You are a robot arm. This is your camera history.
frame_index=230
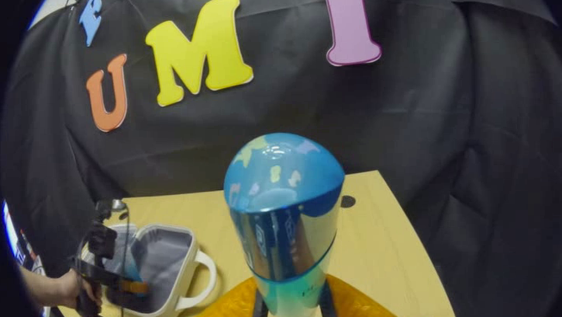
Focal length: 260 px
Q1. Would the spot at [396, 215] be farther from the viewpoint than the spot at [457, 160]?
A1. No.

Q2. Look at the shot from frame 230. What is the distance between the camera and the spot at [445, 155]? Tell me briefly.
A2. The camera is 79.9 centimetres from the spot at [445, 155].

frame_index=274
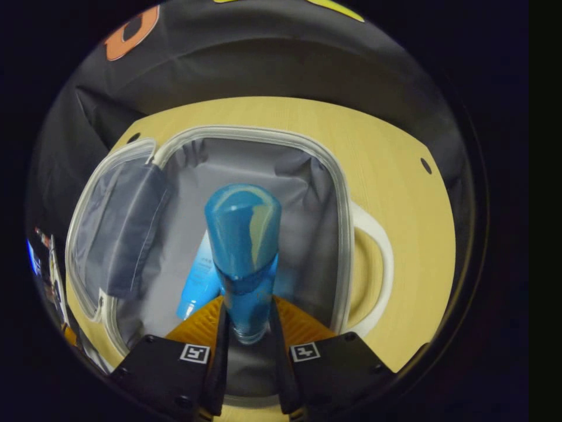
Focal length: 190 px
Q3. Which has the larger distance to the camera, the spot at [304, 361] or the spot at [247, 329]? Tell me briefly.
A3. The spot at [247, 329] is further away.

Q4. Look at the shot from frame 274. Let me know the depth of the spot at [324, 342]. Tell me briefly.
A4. Its depth is about 6.9 centimetres.

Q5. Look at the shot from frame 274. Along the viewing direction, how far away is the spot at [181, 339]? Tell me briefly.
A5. 6.5 centimetres or so.

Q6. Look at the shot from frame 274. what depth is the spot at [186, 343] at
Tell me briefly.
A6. Its depth is about 5.9 centimetres.

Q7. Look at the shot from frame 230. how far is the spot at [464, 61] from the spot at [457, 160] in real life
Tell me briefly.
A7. It's about 42.3 centimetres.

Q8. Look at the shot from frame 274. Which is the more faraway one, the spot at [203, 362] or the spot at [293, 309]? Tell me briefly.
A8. My answer is the spot at [293, 309].

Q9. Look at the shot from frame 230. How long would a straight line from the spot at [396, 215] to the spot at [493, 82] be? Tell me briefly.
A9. They're about 59.9 centimetres apart.

